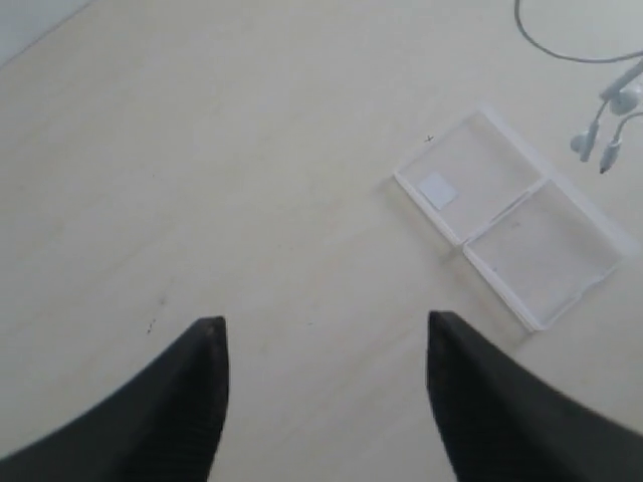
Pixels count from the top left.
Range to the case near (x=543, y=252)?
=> Approximately 0.438 metres.
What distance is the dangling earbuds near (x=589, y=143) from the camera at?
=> Approximately 0.462 metres.
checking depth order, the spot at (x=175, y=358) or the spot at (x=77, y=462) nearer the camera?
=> The spot at (x=77, y=462).
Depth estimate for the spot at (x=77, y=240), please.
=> Approximately 0.491 metres.
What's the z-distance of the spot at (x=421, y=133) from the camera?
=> Approximately 0.483 metres.
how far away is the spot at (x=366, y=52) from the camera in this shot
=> Approximately 0.515 metres.
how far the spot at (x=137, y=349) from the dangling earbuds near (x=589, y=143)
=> Approximately 0.457 metres.
